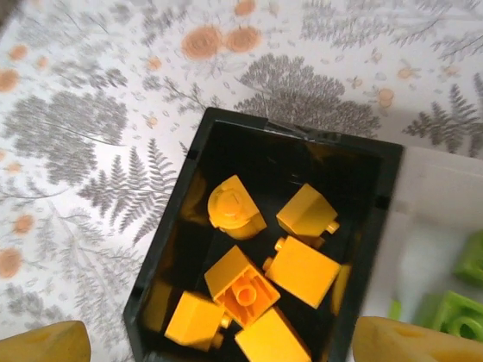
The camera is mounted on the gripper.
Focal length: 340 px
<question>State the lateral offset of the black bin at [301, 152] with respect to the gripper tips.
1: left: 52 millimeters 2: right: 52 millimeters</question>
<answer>2</answer>
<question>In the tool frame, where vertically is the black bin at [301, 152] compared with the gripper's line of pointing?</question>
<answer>up: 14 millimeters</answer>
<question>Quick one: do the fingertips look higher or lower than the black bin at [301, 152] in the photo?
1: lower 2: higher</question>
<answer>1</answer>
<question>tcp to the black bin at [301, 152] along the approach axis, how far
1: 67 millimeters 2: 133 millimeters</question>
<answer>2</answer>
